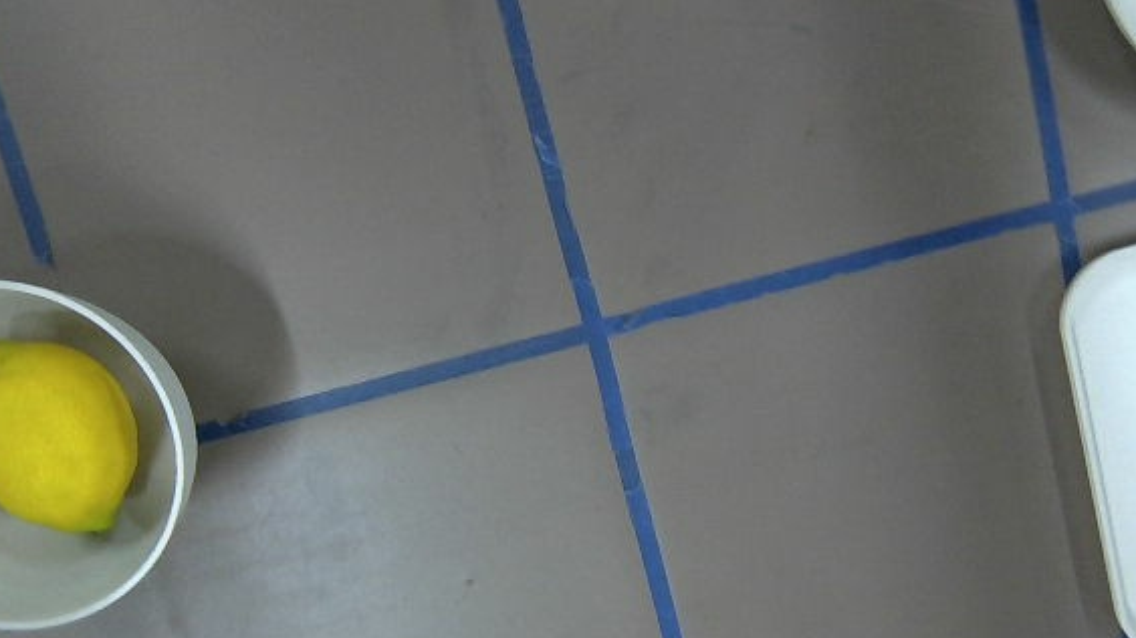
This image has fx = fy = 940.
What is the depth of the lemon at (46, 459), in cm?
43.6
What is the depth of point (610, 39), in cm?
43.9
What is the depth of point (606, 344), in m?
0.47
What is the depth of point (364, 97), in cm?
43.9
